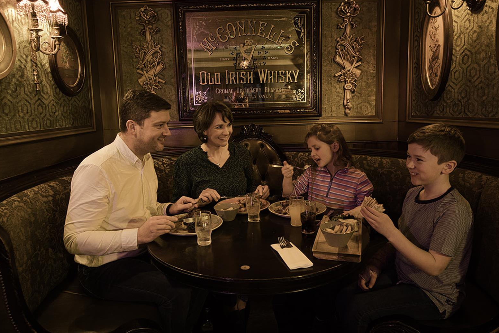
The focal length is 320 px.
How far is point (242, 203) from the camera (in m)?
2.053
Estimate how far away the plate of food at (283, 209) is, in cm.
198.2
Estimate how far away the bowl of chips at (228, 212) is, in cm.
182.1
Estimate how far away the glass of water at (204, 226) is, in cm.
151.1
